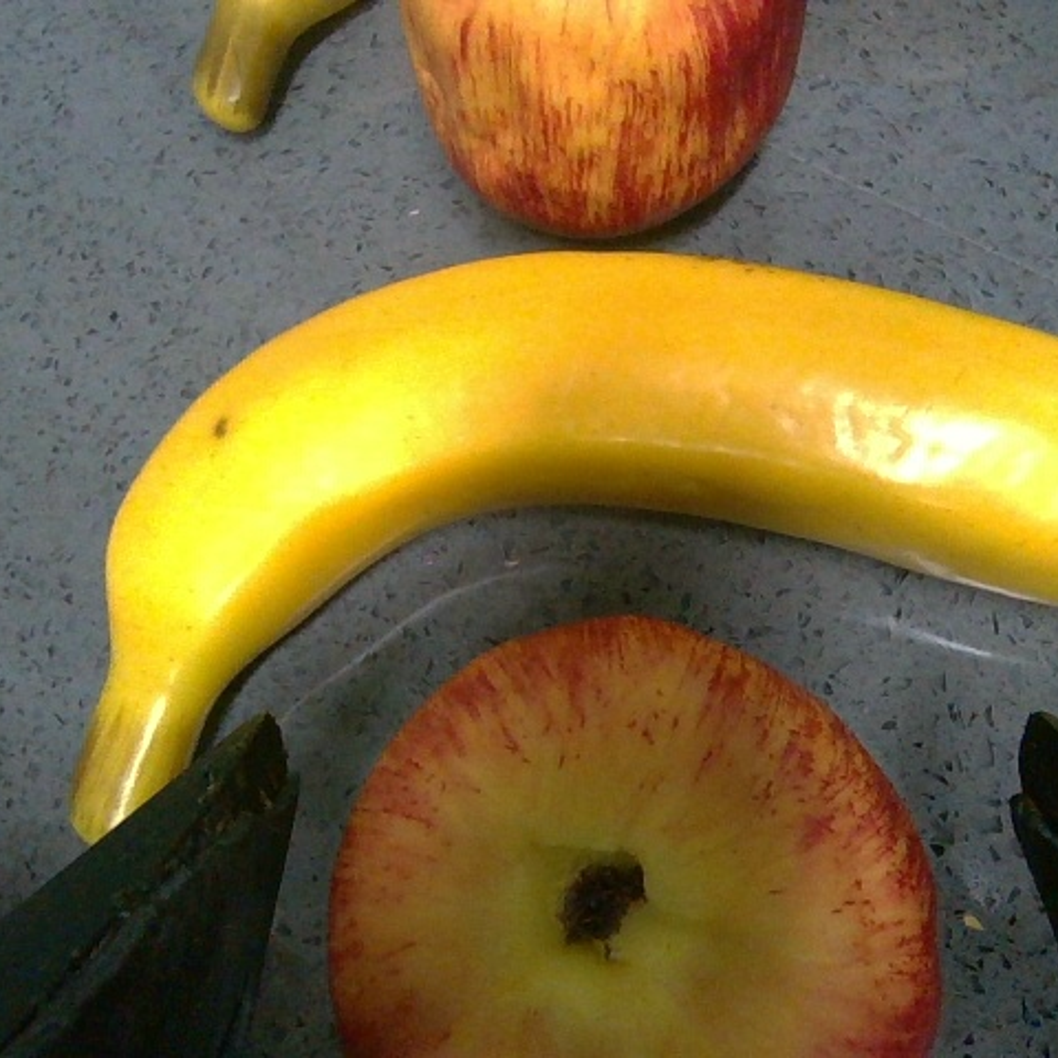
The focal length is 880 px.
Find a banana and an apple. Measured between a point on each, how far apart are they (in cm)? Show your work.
Banana: at (907, 430), depth: about 12.0 cm
Apple: at (624, 847), depth: about 8.8 cm
Difference across the image: about 6.2 cm
Depth difference = 12.0 - 8.8 = 3.2 cm
Distance = sqrt(difference across the image^2 + depth difference^2) = sqrt(6.2^2 + 3.2^2) = 7.0 cm
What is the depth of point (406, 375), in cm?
13.5
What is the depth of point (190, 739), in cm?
14.5
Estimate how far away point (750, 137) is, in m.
0.149
